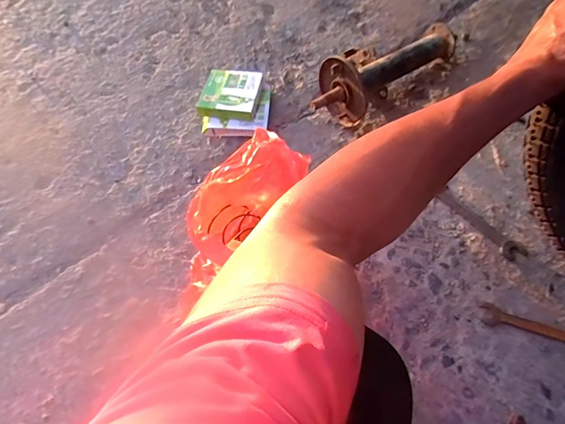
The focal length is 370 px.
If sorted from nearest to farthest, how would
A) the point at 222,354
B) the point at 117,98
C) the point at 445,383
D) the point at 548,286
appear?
the point at 222,354
the point at 445,383
the point at 548,286
the point at 117,98

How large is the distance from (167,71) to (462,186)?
0.73 meters

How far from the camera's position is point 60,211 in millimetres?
753

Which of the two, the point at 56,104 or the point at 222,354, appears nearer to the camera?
the point at 222,354

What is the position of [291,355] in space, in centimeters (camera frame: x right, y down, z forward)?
(0.4, 6.0, 15.5)

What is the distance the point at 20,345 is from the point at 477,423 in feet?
2.48

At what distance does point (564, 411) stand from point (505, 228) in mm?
311

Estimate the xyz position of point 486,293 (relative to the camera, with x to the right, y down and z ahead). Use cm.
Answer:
(36.1, 14.5, 65.5)

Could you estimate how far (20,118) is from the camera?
0.86 metres

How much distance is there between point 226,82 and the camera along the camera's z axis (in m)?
0.84

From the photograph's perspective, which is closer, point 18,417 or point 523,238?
point 18,417

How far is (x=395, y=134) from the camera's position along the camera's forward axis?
28.8cm

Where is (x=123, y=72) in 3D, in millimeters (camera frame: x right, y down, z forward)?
(-392, -344, 926)

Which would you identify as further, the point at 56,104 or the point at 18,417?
the point at 56,104

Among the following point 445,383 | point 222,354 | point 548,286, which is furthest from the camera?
point 548,286

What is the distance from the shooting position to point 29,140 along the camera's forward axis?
0.84 metres

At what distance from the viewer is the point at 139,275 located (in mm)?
691

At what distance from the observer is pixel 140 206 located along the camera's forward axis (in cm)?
75.4

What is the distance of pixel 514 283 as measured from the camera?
0.66m

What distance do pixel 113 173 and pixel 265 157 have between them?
1.405 ft

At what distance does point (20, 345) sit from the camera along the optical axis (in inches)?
25.32

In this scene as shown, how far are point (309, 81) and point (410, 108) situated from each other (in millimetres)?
244

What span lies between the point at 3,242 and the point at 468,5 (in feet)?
4.16
